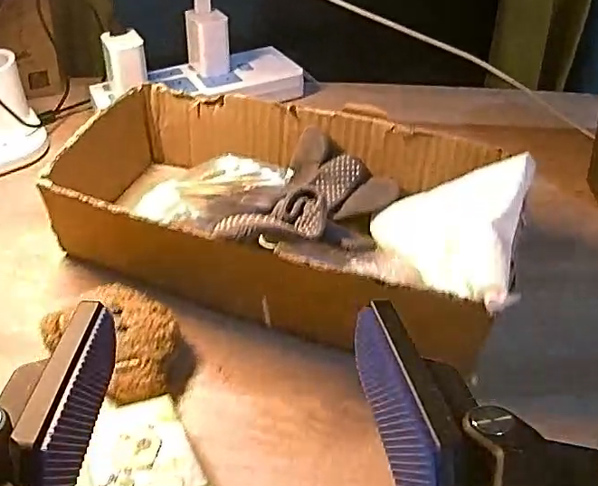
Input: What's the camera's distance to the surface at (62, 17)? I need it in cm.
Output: ~52.4 cm
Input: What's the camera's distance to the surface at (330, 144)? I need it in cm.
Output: ~35.3 cm
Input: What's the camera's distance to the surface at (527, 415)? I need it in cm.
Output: ~26.3 cm
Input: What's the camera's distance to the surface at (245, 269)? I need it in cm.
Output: ~27.0 cm
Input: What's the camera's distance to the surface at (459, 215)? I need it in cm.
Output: ~29.0 cm
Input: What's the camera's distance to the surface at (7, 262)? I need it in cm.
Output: ~33.5 cm
